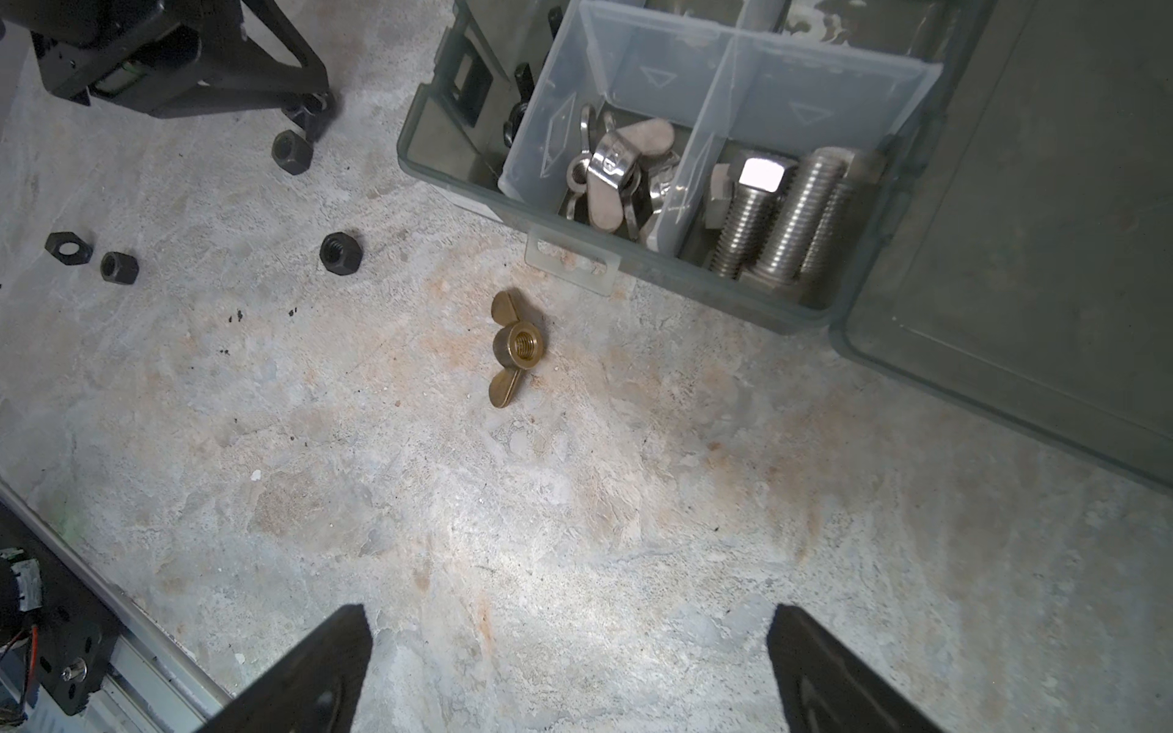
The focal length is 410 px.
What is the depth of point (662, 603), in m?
0.20
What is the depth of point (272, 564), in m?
0.27
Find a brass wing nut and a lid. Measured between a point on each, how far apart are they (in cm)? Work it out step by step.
Brass wing nut: pixel (519, 344), depth ≈ 21.3 cm
Lid: pixel (1012, 306), depth ≈ 16.4 cm
Gap across the image ≈ 20.3 cm
Depth gap = 21.3 - 16.4 = 4.9 cm
Straight-line distance = √(gap across the image² + depth gap²) = √(20.3² + 4.9²) = 20.9 cm
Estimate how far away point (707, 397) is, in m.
0.20
